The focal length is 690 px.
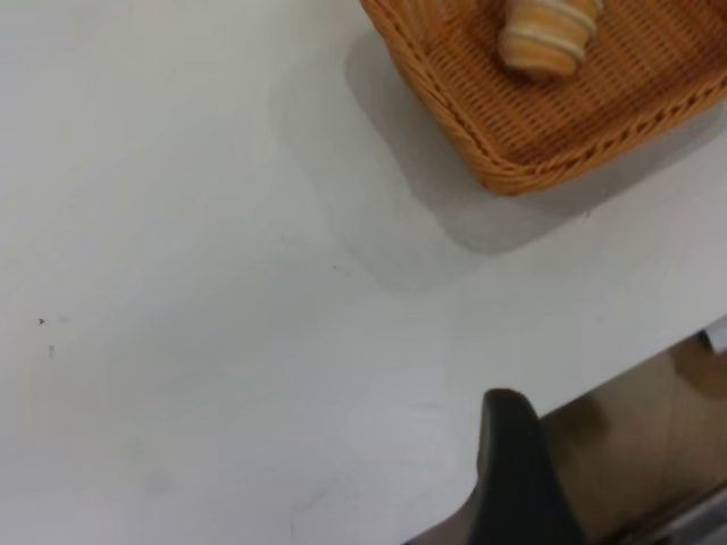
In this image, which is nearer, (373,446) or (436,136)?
(373,446)

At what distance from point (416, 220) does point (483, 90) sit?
0.361ft

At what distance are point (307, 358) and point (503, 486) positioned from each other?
0.34m

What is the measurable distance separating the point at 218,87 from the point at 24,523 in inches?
12.32

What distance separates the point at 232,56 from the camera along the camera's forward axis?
52.3 centimetres

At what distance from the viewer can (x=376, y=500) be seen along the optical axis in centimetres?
39.2

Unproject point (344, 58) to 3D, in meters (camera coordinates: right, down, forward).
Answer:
(-0.020, -0.166, 0.520)

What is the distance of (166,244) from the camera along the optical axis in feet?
1.51

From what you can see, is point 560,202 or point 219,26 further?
point 219,26

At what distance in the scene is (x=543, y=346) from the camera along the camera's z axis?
0.43 metres

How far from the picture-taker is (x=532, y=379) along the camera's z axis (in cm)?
42.2

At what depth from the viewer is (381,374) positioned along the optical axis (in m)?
0.42

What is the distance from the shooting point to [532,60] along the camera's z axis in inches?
18.45

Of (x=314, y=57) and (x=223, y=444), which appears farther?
(x=314, y=57)

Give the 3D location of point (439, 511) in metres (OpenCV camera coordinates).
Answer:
(0.038, 0.129, 0.389)

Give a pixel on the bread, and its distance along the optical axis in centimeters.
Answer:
[545, 40], 46.2 centimeters

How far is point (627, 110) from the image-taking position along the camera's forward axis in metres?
0.49

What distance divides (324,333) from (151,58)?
25.5cm
